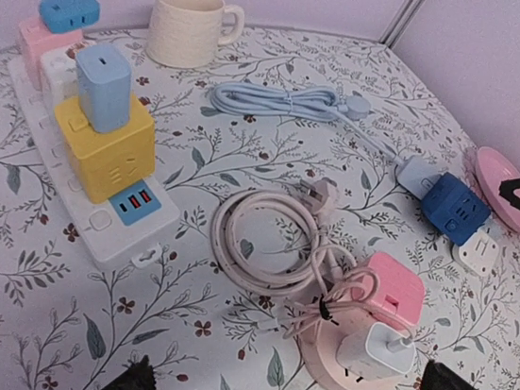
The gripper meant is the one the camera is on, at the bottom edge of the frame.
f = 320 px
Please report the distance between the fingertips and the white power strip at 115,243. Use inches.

6.9 in.

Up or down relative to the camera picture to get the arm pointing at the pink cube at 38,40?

Up.

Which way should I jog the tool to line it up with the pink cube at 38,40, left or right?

Left.

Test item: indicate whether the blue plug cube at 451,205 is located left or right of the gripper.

Right.

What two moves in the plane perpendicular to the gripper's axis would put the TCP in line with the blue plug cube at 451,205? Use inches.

Right: 7.2 in, down: 1.5 in.

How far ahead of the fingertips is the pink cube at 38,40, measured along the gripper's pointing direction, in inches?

7.5 in.

